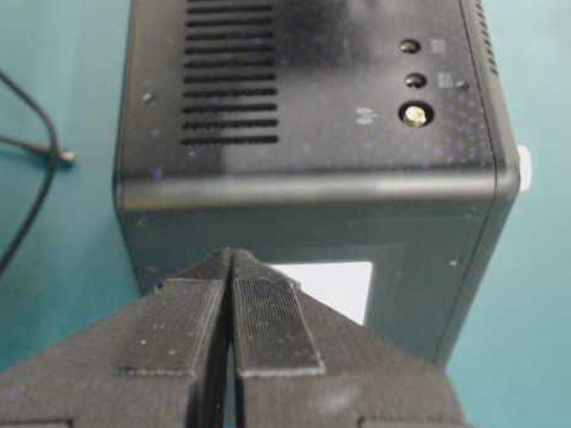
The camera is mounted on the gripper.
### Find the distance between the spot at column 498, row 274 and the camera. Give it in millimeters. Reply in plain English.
Relative to the camera, the spot at column 498, row 274 sits at a depth of 446 mm.

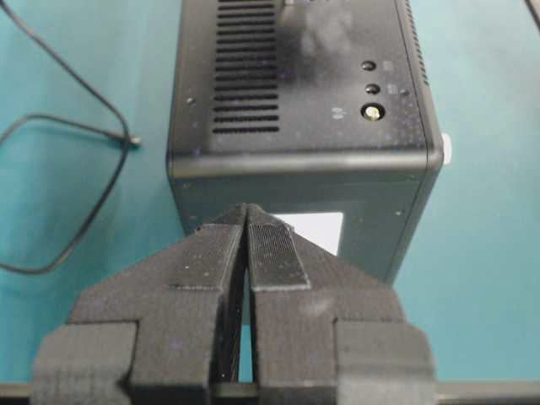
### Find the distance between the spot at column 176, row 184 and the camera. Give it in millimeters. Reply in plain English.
Relative to the camera, the spot at column 176, row 184 sits at a depth of 241 mm.

